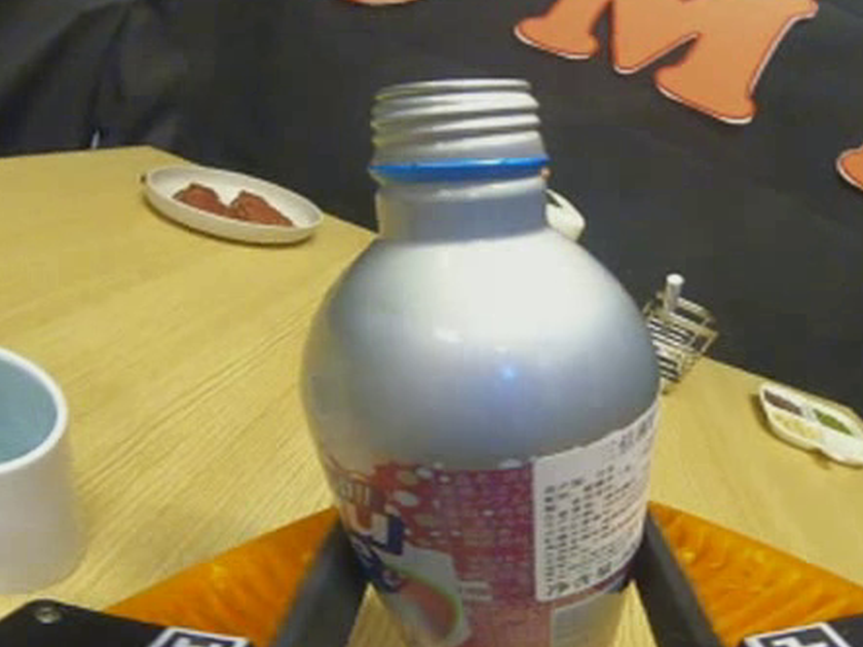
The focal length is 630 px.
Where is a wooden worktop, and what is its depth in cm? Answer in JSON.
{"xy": [94, 287], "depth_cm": 42.2}
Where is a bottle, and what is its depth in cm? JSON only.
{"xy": [484, 404], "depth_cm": 9.5}
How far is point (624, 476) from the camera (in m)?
0.11
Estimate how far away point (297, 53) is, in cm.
91.5
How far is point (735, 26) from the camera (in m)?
0.78
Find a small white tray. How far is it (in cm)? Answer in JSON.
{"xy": [817, 423], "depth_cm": 71.1}
